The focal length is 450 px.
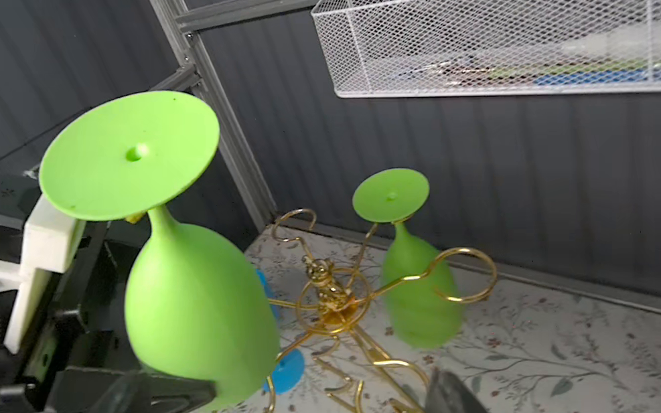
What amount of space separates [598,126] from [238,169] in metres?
0.700

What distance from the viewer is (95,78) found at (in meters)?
0.745

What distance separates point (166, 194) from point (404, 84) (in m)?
0.390

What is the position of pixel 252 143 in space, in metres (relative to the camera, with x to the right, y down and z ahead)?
(-0.181, -0.136, 0.992)

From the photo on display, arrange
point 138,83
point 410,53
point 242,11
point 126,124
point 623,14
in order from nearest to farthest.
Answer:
point 126,124 < point 623,14 < point 410,53 < point 242,11 < point 138,83

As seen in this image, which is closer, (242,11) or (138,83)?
(242,11)

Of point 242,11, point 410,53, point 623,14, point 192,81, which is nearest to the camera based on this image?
point 623,14

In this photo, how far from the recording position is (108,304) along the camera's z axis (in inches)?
11.61

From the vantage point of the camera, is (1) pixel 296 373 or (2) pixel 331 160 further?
(2) pixel 331 160

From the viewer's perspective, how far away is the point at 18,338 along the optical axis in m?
0.237

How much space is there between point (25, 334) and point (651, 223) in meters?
0.665

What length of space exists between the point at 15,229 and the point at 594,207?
650 mm

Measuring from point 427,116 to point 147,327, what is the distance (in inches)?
21.33

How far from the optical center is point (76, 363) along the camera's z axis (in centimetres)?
26.4

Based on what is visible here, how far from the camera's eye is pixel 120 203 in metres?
0.166

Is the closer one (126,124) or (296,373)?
(126,124)

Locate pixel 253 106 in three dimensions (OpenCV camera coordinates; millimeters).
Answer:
(-163, -196, 900)

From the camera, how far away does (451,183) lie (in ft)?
2.436

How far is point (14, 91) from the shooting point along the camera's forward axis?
650 millimetres

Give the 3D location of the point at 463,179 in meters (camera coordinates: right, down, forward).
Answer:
(0.201, -0.044, 0.722)

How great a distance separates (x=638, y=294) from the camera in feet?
2.227

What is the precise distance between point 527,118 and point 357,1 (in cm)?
26.2

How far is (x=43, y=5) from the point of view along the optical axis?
0.660 m
